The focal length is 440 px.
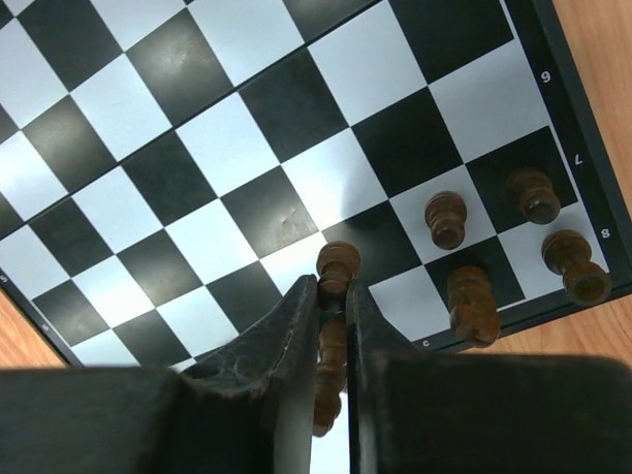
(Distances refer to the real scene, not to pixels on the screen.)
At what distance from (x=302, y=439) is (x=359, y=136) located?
10.7 cm

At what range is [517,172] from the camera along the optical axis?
153 millimetres

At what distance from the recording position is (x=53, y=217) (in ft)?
0.698

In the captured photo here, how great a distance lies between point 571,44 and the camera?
0.150 metres

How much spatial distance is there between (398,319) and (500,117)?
0.094m

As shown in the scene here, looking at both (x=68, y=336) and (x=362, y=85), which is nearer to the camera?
(x=362, y=85)

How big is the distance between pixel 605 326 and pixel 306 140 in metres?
0.156

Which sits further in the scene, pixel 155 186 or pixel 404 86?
pixel 155 186

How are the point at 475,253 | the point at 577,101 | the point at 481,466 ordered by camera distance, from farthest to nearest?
the point at 475,253
the point at 577,101
the point at 481,466

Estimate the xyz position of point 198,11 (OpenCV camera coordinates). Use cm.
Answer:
(-4.1, -8.0, 16.0)

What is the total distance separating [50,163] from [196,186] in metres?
0.068

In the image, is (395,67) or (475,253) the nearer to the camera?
(395,67)

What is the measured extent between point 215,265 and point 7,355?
17.5 cm

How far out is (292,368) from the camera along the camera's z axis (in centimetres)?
8.3

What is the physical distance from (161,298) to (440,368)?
20.3cm

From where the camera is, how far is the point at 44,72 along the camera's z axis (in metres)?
0.184

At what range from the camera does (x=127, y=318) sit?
0.228m

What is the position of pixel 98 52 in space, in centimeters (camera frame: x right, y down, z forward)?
(-8.3, -7.1, 17.5)

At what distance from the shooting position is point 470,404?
0.103 ft

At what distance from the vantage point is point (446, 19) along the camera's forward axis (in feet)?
0.470

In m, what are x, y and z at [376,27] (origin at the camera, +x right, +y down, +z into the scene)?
(0.021, -0.071, 0.149)

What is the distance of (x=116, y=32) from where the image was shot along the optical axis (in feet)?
0.559

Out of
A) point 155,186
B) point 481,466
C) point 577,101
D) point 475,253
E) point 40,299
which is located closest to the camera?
point 481,466
